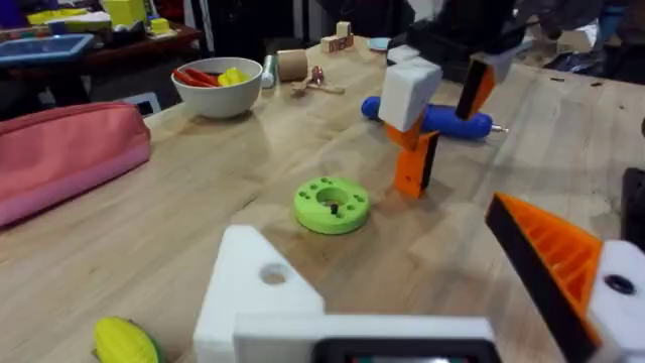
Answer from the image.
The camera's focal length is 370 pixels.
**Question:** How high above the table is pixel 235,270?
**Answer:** 18.9 centimetres

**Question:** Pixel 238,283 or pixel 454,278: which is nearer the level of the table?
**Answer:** pixel 454,278

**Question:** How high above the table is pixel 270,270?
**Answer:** 18.5 centimetres

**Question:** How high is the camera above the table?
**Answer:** 28.9 centimetres

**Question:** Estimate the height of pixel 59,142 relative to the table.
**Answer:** 6.4 centimetres

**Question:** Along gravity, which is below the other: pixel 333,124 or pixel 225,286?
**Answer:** pixel 333,124

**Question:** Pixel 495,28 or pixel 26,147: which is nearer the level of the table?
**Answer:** pixel 26,147

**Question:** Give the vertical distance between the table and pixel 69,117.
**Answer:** 8.2 centimetres

